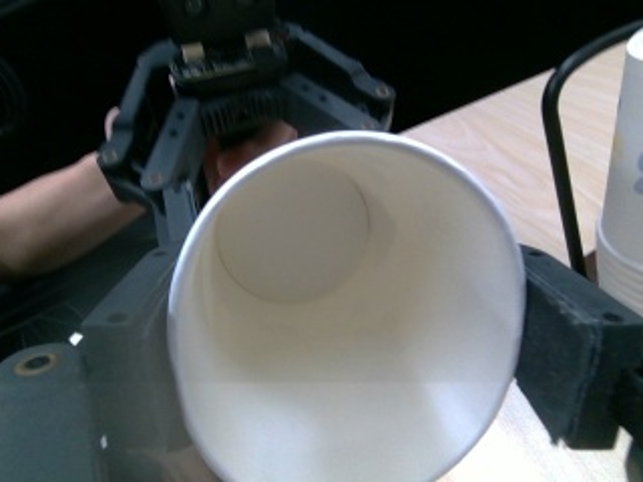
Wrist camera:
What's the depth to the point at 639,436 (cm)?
6.5cm.
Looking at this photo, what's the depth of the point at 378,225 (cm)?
13.0cm.
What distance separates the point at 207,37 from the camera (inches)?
6.9in.
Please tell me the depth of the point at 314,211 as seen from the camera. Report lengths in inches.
5.2in.
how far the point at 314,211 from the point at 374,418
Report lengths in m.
0.062m.
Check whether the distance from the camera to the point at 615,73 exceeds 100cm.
No.
